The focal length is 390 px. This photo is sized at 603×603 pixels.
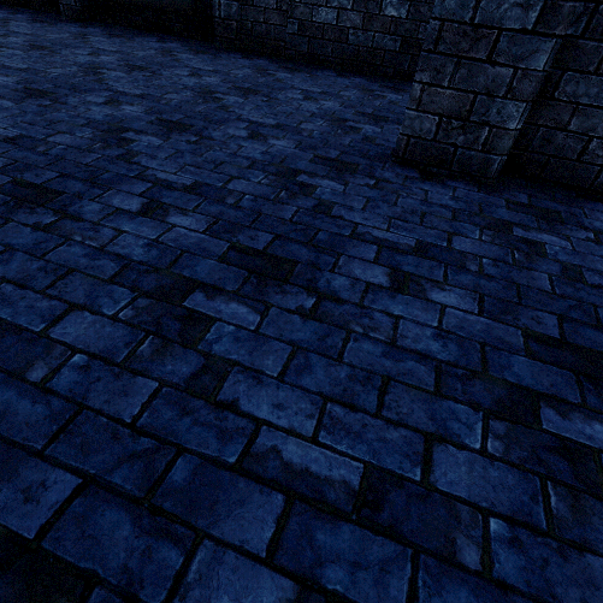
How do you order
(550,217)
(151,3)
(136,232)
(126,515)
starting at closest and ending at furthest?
(126,515) → (136,232) → (550,217) → (151,3)

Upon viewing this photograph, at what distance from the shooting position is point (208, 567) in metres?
0.98

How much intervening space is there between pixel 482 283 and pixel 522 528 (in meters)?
1.24

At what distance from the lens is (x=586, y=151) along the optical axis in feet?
9.94

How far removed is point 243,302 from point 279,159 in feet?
5.61

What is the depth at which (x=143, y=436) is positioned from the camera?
1.22 meters

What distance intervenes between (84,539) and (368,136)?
12.0 feet

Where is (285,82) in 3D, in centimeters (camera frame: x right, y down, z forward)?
(-21, -279, 492)

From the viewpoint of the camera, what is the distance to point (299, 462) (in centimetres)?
122

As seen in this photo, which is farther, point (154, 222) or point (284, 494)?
point (154, 222)

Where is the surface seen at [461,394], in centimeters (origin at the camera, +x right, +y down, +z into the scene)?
(61, 36, 151)

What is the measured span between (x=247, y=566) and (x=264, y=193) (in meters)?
2.12

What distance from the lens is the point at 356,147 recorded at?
3424mm

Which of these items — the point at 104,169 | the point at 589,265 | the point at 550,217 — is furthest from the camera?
the point at 550,217

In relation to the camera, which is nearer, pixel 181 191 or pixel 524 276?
pixel 524 276

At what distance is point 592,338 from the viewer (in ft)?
6.06

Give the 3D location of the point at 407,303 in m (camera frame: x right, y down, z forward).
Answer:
(0.51, 0.01, 1.88)

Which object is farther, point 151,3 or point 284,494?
point 151,3

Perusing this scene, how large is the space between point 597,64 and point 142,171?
3200 millimetres

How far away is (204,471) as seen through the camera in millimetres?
1162

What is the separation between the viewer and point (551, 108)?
2.94 meters

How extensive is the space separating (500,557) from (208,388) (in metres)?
1.02

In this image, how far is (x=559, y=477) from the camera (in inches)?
51.1
